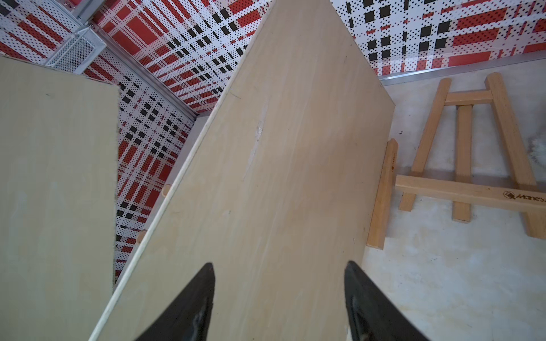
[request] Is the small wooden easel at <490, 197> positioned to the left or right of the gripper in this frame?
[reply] Right
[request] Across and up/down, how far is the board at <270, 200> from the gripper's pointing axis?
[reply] Left by 0.3 inches / down by 1.4 inches
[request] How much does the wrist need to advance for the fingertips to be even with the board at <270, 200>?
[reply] 4.4 inches
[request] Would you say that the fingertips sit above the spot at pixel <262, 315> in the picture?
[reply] Yes
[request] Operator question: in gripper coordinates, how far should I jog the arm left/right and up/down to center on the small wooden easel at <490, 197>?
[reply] Right by 12.1 inches / down by 2.8 inches
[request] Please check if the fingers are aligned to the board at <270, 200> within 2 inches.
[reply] Yes
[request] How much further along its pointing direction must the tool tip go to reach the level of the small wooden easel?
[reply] 6.6 inches
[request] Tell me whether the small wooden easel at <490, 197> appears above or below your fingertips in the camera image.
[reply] Above
